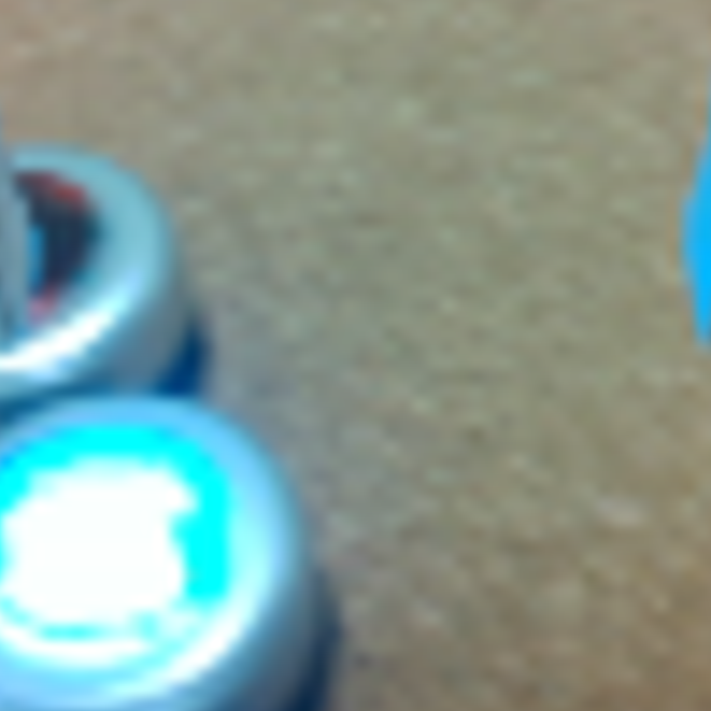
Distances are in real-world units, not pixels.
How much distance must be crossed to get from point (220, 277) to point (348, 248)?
0.098ft

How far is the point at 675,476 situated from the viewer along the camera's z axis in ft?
0.95

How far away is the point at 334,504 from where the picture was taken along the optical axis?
0.30 m

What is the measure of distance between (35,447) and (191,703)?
0.05 meters

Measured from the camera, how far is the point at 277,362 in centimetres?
32.2

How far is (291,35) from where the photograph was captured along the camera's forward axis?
394mm

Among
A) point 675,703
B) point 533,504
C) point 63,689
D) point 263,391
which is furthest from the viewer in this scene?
point 263,391

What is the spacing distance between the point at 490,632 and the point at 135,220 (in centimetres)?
10.7

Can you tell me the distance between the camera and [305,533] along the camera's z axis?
25.6cm

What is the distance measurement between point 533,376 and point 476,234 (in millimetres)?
43

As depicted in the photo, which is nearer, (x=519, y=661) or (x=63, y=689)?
(x=63, y=689)

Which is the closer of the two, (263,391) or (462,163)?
(263,391)

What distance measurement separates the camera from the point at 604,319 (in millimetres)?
317

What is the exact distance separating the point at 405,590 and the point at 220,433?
48 mm

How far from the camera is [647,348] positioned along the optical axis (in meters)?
0.31

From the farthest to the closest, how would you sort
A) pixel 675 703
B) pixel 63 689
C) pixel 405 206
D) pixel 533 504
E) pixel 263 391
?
pixel 405 206, pixel 263 391, pixel 533 504, pixel 675 703, pixel 63 689

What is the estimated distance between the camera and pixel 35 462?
0.26 m

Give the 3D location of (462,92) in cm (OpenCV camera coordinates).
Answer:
(2.7, -6.6, 37.0)

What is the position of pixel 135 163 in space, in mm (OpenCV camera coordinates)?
(-54, -48, 369)

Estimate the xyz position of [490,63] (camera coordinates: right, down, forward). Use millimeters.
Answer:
(34, -74, 376)

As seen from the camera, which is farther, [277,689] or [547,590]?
[547,590]

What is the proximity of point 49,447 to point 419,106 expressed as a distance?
0.495 feet

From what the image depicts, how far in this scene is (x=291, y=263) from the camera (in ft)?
1.12
